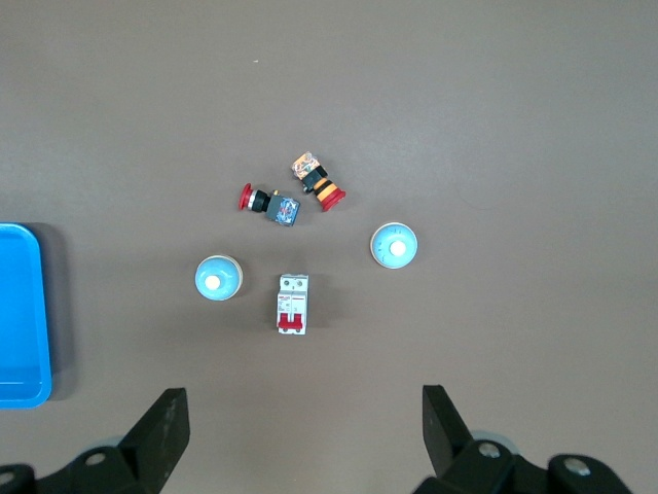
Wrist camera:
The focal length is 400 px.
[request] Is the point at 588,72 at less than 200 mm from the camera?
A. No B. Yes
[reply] A
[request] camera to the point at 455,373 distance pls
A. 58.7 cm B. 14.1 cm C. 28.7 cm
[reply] A
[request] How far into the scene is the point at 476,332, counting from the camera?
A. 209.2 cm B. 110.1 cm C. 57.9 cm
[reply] C
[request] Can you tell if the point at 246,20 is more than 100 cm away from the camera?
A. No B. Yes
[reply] A
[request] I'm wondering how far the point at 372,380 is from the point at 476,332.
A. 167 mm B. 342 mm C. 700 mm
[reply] A
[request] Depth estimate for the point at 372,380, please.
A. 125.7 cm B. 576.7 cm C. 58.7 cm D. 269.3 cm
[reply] C
